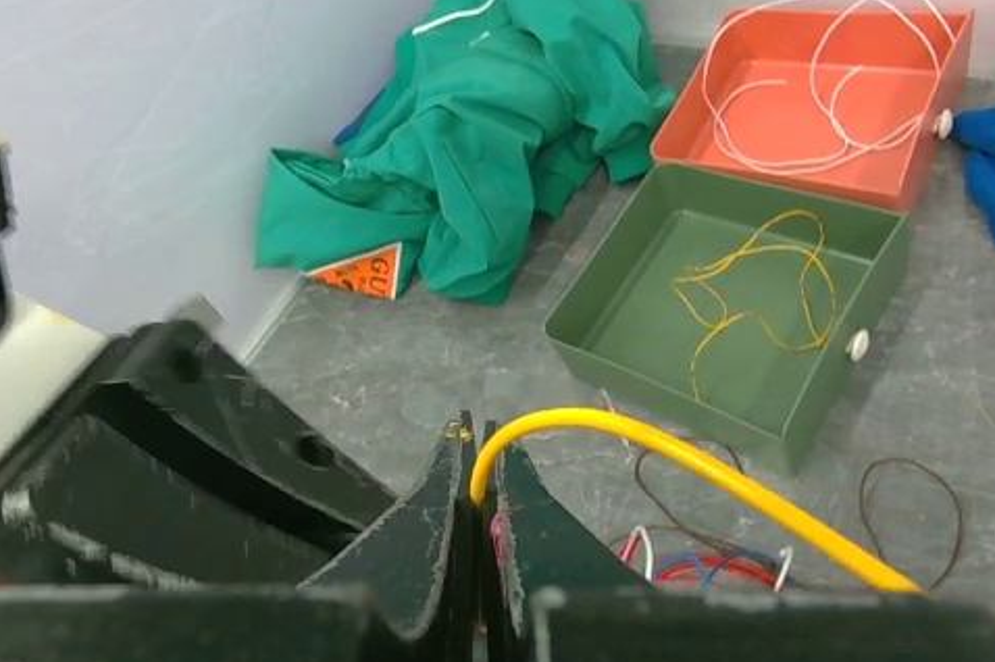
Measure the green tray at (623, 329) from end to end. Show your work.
Physical size ≈ 19.4 cm
Edges: (666, 416), (781, 187)
Size in the image = sqrt((781 - 666)^2 + (416 - 187)^2) = 256 px
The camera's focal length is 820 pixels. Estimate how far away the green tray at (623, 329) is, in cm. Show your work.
Depth = focal length * physical size / size in the image = 820 * 19.4 / 256 = 62.1 cm
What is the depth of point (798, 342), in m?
0.585
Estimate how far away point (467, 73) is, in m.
0.670
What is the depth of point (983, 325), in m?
0.542
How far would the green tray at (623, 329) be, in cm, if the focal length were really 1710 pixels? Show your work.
Depth = focal length * physical size / size in the image = 1710 * 19.4 / 256 = 129.6 cm
